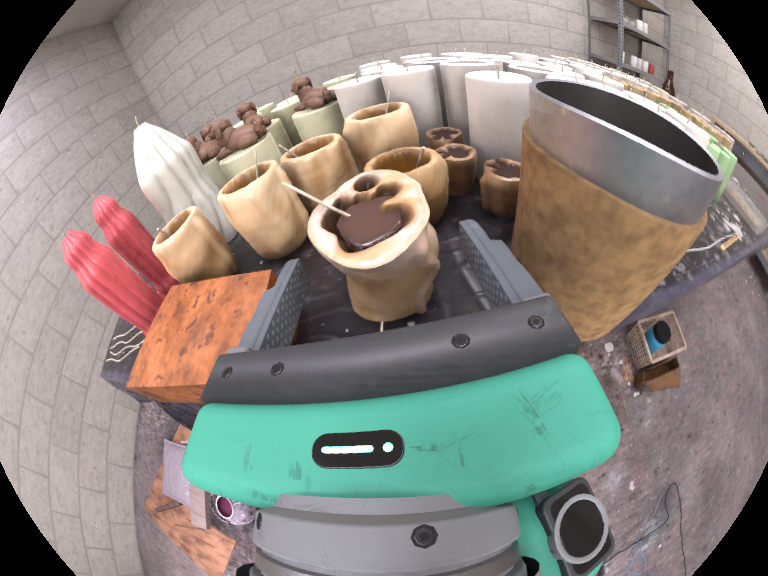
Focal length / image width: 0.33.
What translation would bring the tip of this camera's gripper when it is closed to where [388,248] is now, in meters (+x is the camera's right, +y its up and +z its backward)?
(0.004, -0.005, 0.047)

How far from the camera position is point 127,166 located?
114.0cm

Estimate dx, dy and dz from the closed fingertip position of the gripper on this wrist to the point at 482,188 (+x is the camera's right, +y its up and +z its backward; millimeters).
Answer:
(86, 63, -42)

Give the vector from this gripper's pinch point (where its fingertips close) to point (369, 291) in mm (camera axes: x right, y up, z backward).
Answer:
(-6, -23, 7)

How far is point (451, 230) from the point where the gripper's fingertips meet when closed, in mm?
90

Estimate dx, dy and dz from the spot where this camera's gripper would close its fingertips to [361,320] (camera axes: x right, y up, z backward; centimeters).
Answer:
(-1.3, -4.4, -2.8)

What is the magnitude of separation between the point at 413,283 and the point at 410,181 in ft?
0.186

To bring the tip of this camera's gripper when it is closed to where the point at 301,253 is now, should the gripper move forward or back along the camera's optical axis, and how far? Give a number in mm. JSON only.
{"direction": "forward", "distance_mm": 86}

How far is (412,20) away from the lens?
3.848 ft

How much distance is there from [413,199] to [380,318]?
82mm

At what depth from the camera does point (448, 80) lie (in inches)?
8.09

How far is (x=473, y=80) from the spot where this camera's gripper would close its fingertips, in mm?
177

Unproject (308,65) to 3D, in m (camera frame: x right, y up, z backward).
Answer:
(-0.612, 1.805, -1.436)

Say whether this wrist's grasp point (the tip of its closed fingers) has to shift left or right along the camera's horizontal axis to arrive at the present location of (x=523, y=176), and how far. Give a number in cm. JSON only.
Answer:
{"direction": "right", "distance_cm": 6.9}

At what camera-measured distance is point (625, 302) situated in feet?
0.269

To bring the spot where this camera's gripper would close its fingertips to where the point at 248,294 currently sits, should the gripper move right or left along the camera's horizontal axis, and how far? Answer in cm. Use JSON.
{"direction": "left", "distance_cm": 9.0}

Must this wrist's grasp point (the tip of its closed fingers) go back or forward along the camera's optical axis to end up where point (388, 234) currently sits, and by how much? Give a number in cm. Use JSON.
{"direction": "back", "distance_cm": 3.4}

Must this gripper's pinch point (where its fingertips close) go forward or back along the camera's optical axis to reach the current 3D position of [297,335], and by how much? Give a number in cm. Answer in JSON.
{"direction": "forward", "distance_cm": 3.3}

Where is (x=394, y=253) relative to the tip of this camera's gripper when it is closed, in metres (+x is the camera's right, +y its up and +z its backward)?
(0.007, -0.007, 0.048)

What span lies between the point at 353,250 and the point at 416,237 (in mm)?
40
